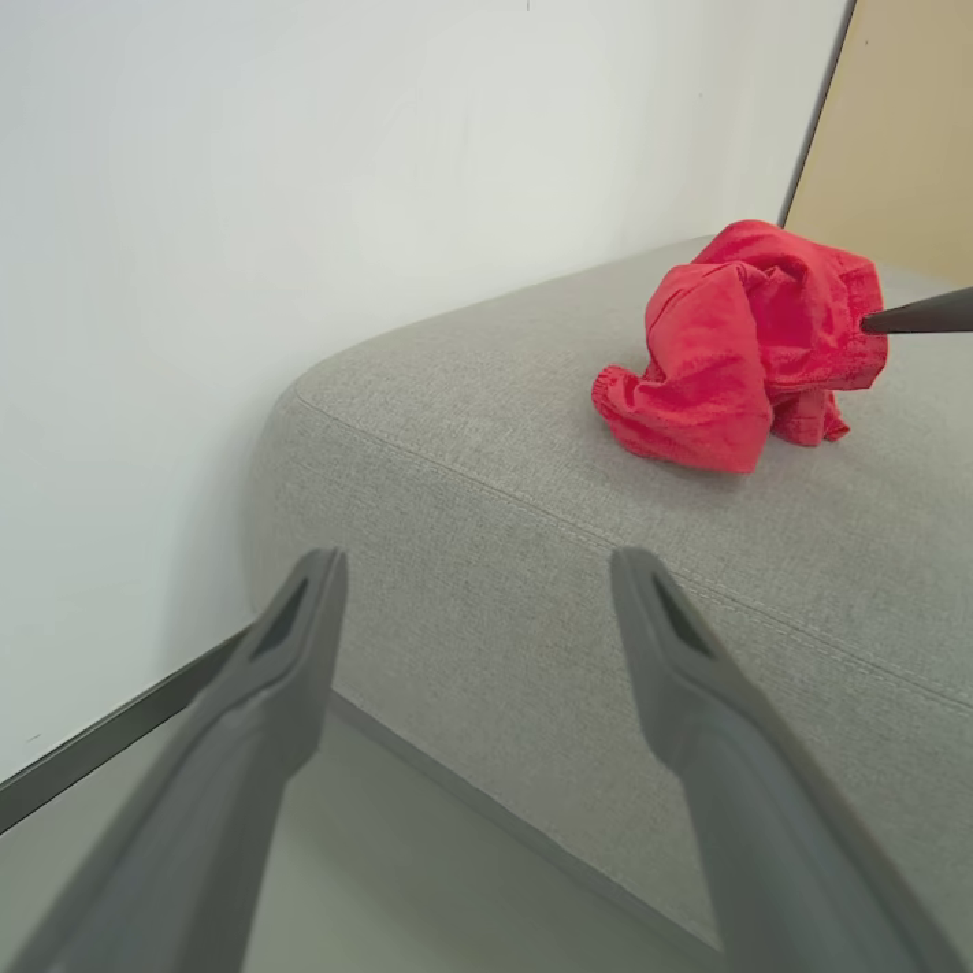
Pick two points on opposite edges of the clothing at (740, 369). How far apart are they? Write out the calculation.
Real size: about 14.0 cm
Endpoints: (688, 466), (810, 241)
Size in pixels = sqrt((810 - 688)^2 + (466 - 241)^2) = 256 px
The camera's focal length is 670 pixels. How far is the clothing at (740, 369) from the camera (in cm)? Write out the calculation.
Depth = focal length * real size / size in pixels = 670 * 14.0 / 256 = 36.6 cm
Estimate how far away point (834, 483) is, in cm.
37.3
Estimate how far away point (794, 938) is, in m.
0.06
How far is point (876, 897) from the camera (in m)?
0.05
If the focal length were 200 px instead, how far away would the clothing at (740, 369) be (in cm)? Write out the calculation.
Depth = focal length * real size / size in pixels = 200 * 14.0 / 256 = 10.9 cm
